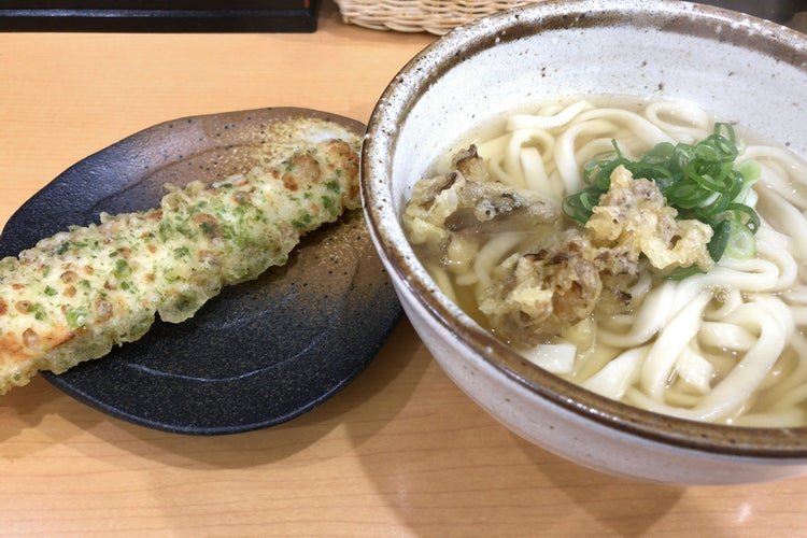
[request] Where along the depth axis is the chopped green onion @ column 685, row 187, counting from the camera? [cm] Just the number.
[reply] 33.8
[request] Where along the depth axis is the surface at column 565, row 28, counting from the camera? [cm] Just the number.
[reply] 34.9
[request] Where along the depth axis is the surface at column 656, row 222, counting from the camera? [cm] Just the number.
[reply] 32.1
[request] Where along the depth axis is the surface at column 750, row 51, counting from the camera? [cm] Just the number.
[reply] 34.7
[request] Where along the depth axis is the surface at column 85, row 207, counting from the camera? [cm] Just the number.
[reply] 42.1
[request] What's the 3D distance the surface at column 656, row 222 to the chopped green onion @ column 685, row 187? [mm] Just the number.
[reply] 26
